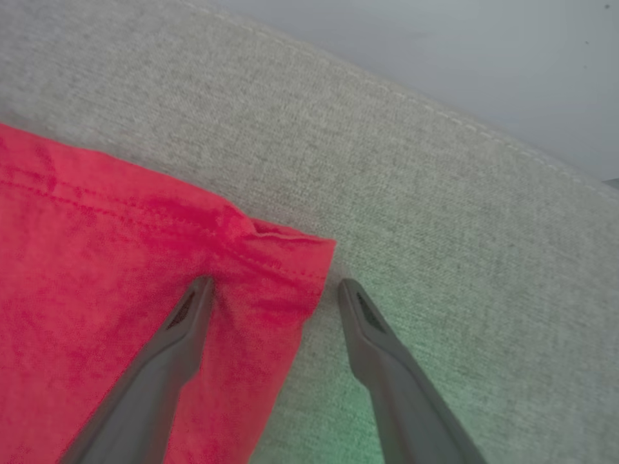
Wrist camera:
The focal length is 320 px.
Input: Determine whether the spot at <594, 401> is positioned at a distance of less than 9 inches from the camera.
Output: yes
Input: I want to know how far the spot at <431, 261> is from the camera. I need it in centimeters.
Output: roughly 13.8 centimeters
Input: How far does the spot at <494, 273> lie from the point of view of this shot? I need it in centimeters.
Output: roughly 14.2 centimeters
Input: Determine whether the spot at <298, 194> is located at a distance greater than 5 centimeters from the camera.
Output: yes
